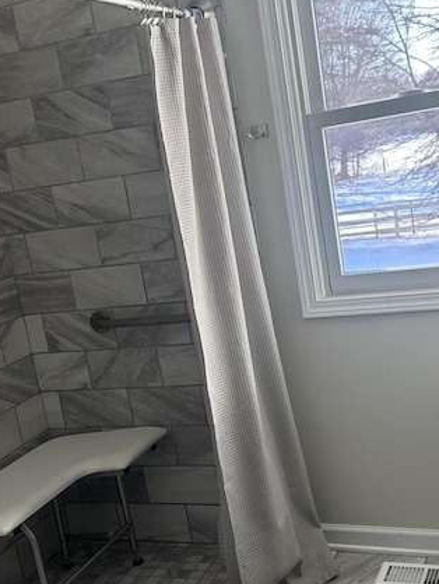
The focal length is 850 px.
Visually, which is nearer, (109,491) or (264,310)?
(264,310)

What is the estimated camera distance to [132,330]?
309 cm

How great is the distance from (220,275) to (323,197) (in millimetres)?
467

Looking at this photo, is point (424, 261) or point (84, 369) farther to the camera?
point (84, 369)

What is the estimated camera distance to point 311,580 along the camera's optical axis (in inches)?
109

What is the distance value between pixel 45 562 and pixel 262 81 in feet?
6.41

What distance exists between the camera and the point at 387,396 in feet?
9.14

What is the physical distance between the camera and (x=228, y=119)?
267 cm

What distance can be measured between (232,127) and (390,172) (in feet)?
1.70

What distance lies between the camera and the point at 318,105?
8.97 ft

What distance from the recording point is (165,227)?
2961 mm

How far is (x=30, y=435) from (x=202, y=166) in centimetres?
130

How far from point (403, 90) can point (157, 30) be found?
772mm

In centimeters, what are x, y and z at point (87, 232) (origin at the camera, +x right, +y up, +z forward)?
(-48, 21, 307)

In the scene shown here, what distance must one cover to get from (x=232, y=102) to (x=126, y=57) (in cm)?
42

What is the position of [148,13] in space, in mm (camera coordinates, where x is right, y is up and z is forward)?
(-204, 806, 2473)

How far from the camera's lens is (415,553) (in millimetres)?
2834

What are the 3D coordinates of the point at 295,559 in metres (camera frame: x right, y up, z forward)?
(0.25, -0.87, 2.72)

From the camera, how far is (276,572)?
2664 millimetres

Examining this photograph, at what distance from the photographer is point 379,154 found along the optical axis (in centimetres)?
269

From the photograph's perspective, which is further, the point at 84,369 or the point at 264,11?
the point at 84,369
